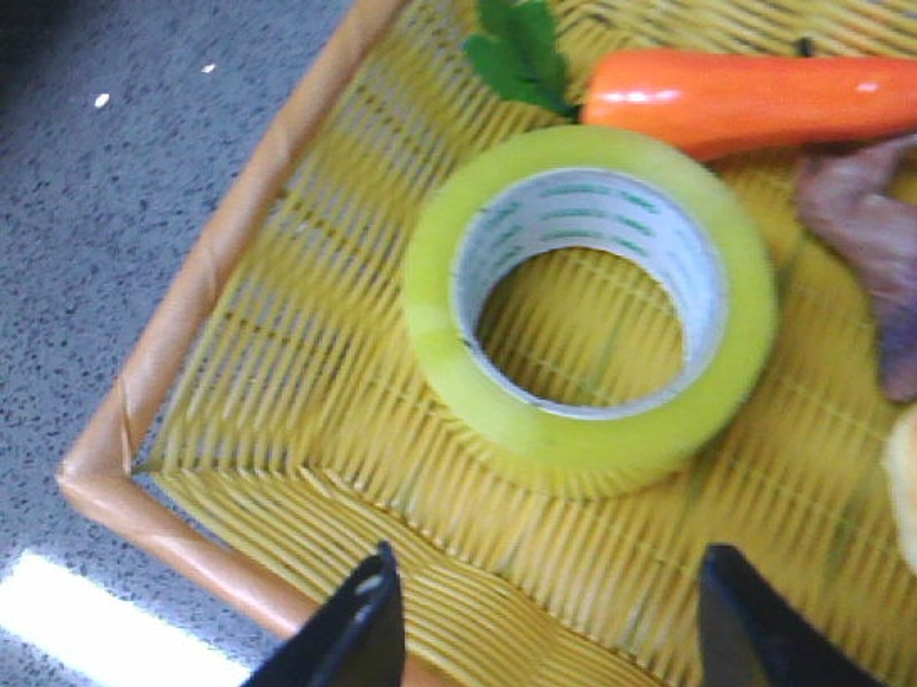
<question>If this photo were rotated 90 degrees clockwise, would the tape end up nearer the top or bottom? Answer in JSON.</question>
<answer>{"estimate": "bottom"}</answer>
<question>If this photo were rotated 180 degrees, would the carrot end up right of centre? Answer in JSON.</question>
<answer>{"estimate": "no"}</answer>
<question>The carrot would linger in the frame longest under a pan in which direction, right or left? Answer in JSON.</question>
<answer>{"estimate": "right"}</answer>
